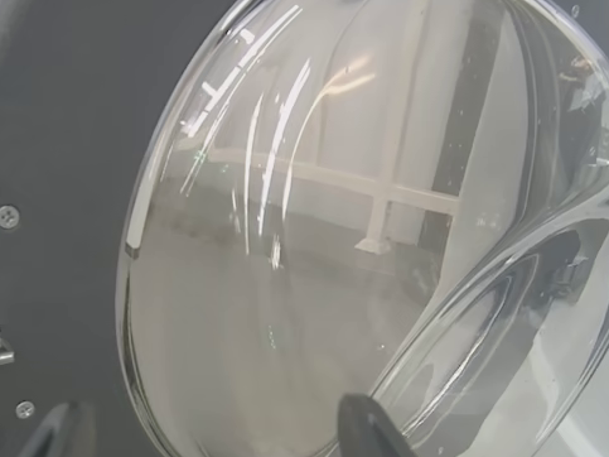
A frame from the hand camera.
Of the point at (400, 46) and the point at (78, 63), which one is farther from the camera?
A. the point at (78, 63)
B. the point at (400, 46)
B. the point at (400, 46)
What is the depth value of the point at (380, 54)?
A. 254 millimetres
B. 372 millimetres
A. 254 millimetres
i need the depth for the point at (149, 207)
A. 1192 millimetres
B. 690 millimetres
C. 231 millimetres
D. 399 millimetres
C. 231 millimetres
